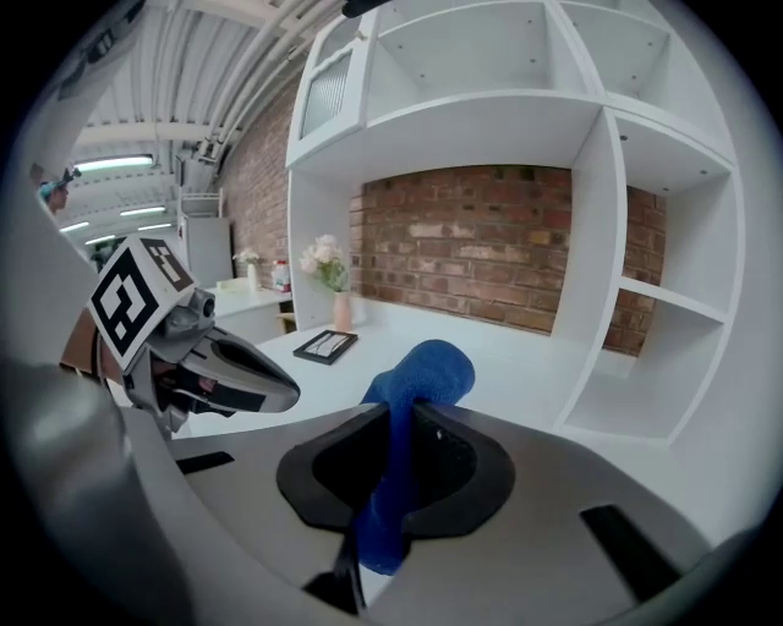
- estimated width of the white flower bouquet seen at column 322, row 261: 5.1 inches
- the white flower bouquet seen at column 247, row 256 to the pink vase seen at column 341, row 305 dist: 50.4 inches
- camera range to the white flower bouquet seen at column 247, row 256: 46.9 inches
